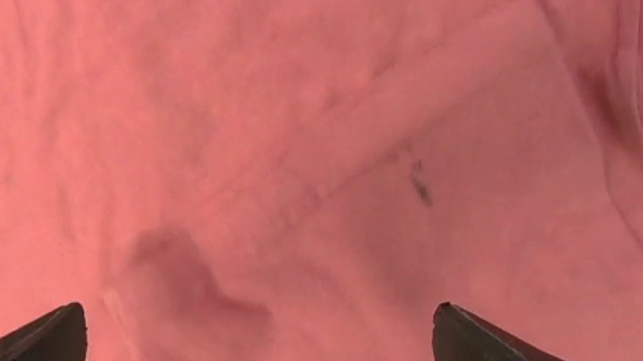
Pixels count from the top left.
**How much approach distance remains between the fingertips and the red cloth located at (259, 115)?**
3.9 inches

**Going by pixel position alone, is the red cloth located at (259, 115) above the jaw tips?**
yes

